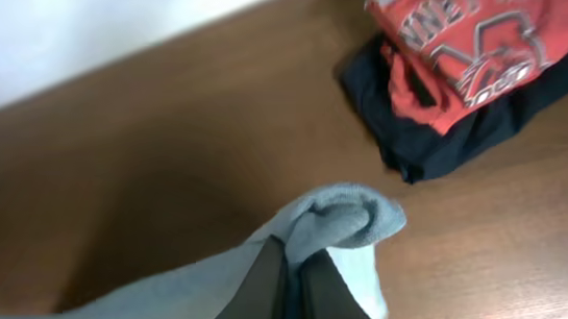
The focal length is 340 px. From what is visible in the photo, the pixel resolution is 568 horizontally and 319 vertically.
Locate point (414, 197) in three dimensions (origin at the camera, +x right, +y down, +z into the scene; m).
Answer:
(0.194, 0.057, 0.497)

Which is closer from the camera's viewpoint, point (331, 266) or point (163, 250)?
point (331, 266)

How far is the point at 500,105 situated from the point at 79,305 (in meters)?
0.751

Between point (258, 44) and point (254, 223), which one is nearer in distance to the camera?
point (254, 223)

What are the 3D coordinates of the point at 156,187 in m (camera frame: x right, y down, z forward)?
(-0.229, 0.050, 0.615)

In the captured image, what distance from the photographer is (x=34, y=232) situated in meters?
0.665

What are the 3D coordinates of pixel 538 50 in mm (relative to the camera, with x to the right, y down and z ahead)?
(278, -119, 361)

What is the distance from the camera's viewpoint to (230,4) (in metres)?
0.632

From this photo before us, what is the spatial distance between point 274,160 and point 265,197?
6.4 cm

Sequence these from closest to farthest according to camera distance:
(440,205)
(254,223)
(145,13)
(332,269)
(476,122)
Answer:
(332,269) → (476,122) → (440,205) → (254,223) → (145,13)

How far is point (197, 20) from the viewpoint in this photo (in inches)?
25.58

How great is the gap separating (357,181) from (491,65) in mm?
238

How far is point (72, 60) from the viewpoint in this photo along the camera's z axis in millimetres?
673

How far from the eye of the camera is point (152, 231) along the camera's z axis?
598mm

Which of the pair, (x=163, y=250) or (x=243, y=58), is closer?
(x=163, y=250)

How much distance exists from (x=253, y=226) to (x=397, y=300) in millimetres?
243

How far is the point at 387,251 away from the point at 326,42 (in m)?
0.362

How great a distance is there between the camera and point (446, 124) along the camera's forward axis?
434 mm

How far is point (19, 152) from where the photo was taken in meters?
0.721

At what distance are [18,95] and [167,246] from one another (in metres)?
0.490

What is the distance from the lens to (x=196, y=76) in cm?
64.4

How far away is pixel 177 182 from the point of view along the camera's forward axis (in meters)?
0.606

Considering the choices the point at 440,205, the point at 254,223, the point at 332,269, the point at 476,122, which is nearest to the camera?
the point at 332,269
